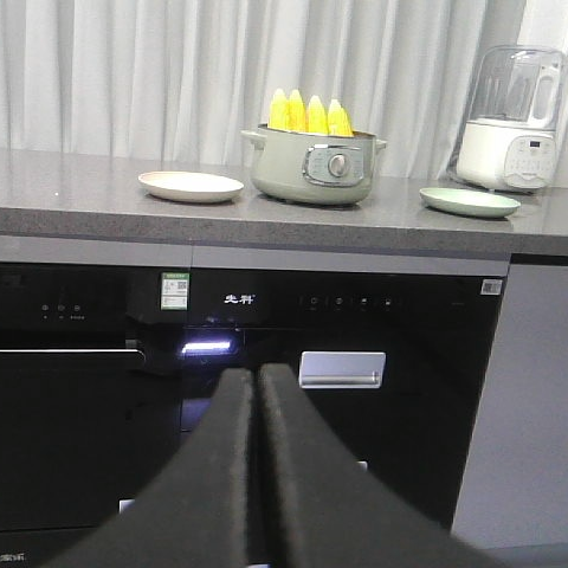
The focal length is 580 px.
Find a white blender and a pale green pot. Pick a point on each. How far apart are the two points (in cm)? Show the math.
White blender: at (512, 118), depth ≈ 156.0 cm
Pale green pot: at (312, 172), depth ≈ 106.2 cm
Offset in the image plane ≈ 61.6 cm
Depth offset = 156.0 − 106.2 = 49.8 cm
Distance = √(offset in the image plane² + depth offset²) = √(61.6² + 49.8²) = 79.2 cm
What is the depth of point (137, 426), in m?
1.039
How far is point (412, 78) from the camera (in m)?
1.595
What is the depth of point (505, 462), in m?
1.261
